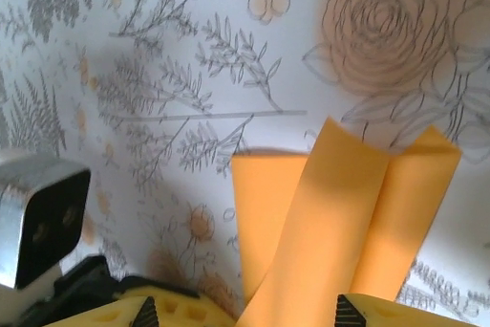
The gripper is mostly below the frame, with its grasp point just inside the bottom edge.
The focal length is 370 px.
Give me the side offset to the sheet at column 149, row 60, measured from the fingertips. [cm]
My estimate is 4.7 cm left.
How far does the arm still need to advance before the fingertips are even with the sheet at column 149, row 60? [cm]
Approximately 12.3 cm.
